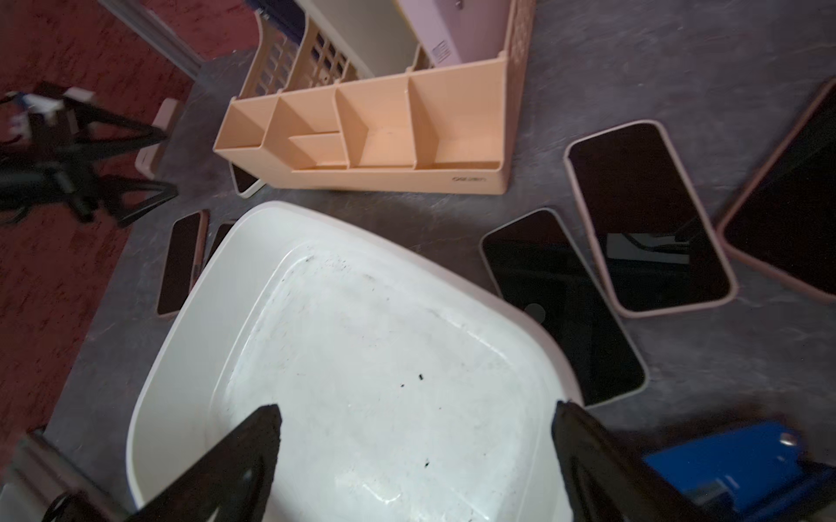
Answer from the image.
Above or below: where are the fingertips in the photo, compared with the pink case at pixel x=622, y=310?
In the photo, the fingertips are below the pink case at pixel x=622, y=310.
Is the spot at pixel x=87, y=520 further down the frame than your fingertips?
Yes.
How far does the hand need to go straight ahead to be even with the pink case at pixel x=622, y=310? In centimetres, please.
About 11.8 cm along the axis.
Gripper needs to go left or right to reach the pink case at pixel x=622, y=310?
Looks like right.
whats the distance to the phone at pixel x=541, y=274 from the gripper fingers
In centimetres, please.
About 19.3 cm from the phone at pixel x=541, y=274.
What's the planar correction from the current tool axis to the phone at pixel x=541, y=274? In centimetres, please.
Go 10.8 cm right and 3.7 cm down.
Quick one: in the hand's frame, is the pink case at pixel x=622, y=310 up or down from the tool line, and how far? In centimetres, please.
Go 4.5 cm down.
